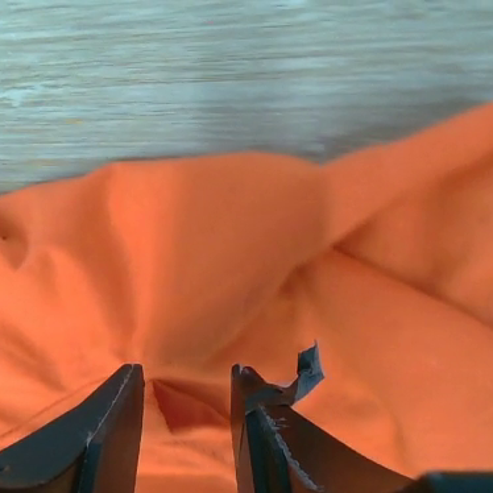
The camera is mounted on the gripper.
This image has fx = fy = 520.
Operator: How far the fingers are from the orange cloth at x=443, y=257 in centimeters?
Robot: 8.2
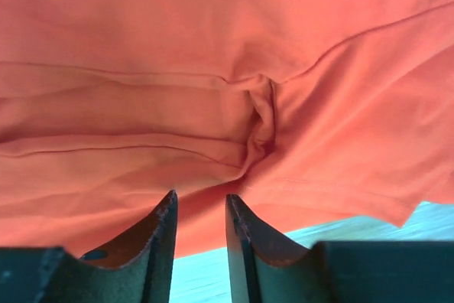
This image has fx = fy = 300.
Operator: How far the fingers are from the orange cloth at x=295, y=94 in centimeters?
Robot: 6.9
